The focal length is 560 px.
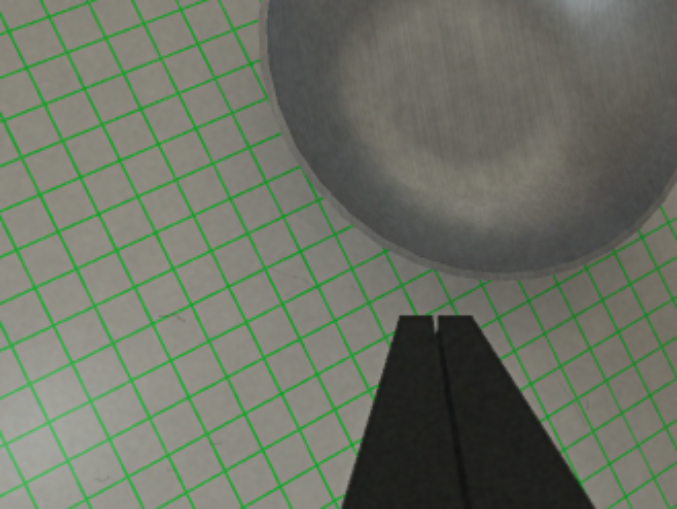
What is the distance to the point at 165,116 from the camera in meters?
0.237

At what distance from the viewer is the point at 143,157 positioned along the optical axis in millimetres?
235

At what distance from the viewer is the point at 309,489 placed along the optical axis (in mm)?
237

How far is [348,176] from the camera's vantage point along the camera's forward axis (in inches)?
8.78

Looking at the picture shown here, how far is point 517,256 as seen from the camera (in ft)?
0.722

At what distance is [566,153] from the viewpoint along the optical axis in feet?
0.814

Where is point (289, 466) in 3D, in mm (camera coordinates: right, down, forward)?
(-20, 87, 236)

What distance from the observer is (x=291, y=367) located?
0.238 metres

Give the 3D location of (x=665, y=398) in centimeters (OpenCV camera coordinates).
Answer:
(15.5, 6.8, 25.7)

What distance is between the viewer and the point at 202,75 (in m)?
0.240

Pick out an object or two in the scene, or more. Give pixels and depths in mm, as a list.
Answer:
- bowl [482,52]: 250 mm

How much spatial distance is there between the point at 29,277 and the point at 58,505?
3.50 inches
